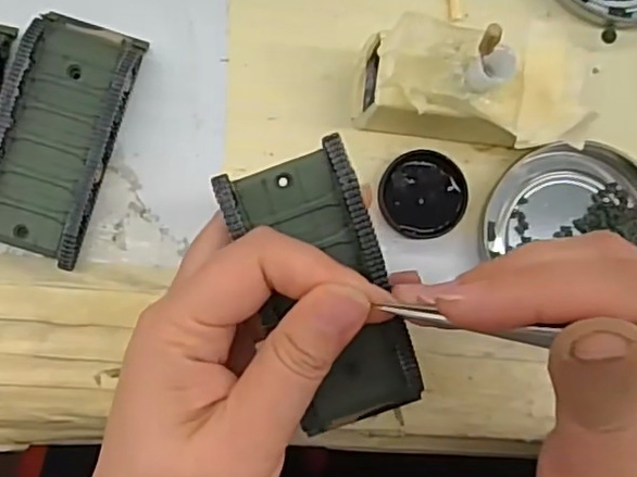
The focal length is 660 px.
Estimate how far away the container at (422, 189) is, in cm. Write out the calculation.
Endpoints: (376, 194), (468, 194)
True size ≈ 3.8 cm
Size in pixels = 468 − 376 = 92 px
Distance from the camera = focal length × true size / size in pixels = 660 × 3.8 / 92 = 27.3 cm
